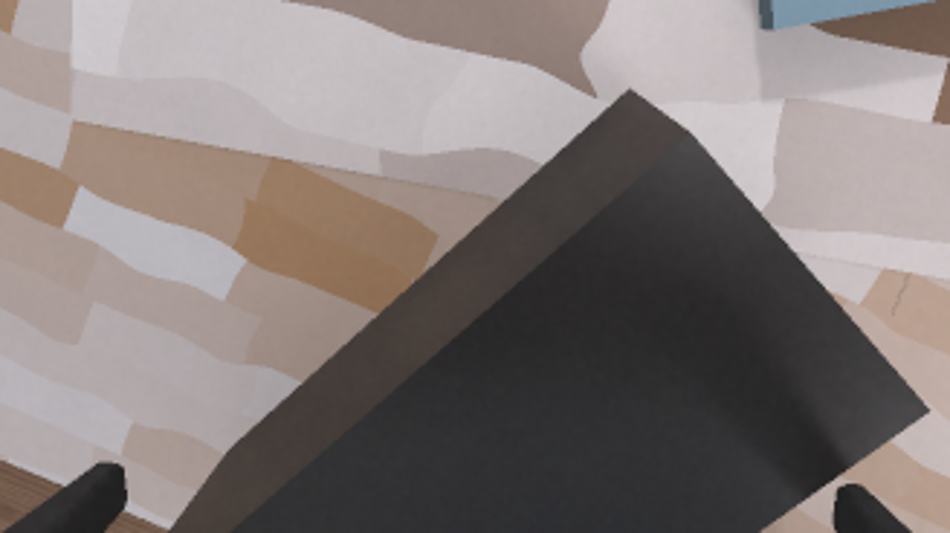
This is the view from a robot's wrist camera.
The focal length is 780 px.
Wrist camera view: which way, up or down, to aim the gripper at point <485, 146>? up
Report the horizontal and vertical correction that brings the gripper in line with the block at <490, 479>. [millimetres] right: 2 and up: 3
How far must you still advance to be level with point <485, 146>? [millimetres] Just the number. 66
